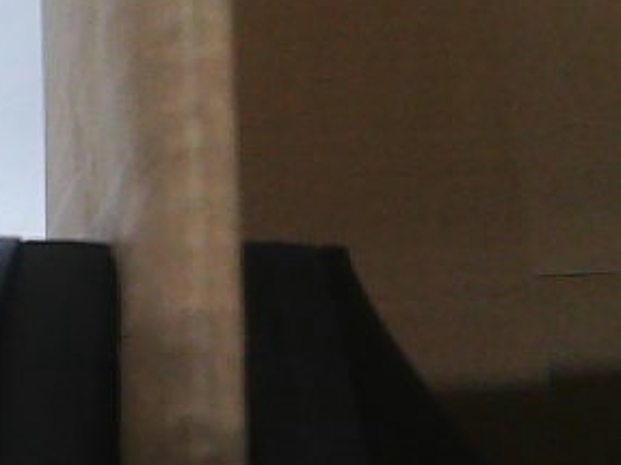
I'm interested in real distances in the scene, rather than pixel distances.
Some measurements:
[INFO] point column 485, row 171–point column 598, row 133 distance: 4.2 centimetres
[INFO] line length point column 286, row 409 to point column 29, row 256: 3.2 centimetres
[INFO] camera-to-point column 29, row 256 distance: 10.3 centimetres
[INFO] more distant: point column 27, row 245 or point column 485, row 171: point column 485, row 171
[INFO] more distant: point column 226, row 230 or point column 598, row 133: point column 598, row 133
[INFO] depth reading for point column 48, row 254: 10.3 centimetres
